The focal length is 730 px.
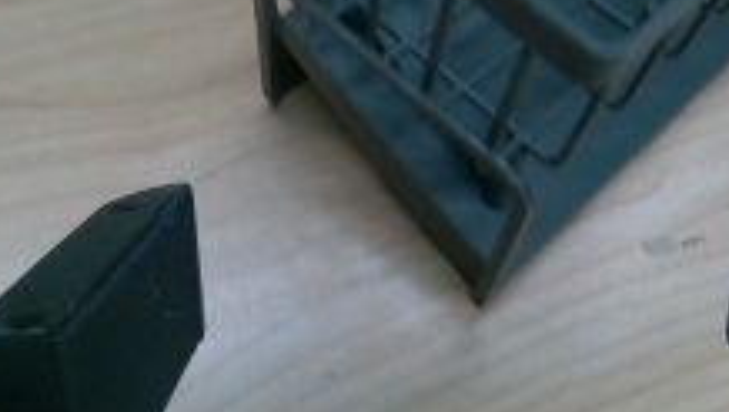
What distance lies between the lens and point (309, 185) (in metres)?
0.218

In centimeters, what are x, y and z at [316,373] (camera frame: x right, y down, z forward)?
(-1.2, 4.4, 19.2)

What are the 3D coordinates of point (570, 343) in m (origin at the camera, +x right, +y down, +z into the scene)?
(0.058, 0.038, 0.201)

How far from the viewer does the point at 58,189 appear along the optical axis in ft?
0.688

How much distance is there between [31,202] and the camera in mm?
207

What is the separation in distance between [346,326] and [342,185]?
0.044 metres

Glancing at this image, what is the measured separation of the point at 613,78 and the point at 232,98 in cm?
14.1

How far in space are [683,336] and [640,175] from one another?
53 mm

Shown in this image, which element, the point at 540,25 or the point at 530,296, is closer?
the point at 540,25

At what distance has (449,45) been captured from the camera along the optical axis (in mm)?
205

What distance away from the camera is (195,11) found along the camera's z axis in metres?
0.248

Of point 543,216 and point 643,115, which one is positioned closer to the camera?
point 543,216

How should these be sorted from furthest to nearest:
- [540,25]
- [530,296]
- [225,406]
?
[530,296] > [225,406] > [540,25]

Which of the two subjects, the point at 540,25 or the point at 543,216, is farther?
the point at 543,216

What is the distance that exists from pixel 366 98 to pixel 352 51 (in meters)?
0.015

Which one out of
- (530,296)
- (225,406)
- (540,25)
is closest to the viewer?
(540,25)

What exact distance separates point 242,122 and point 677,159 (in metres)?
0.141

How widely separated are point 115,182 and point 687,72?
180 millimetres

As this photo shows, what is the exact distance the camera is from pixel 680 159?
0.769 ft

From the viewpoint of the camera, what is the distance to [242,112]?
0.229 meters

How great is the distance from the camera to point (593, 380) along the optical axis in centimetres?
19.6

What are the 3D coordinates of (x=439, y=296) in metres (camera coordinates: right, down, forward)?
(0.021, 0.025, 0.204)

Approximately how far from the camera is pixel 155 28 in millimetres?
242
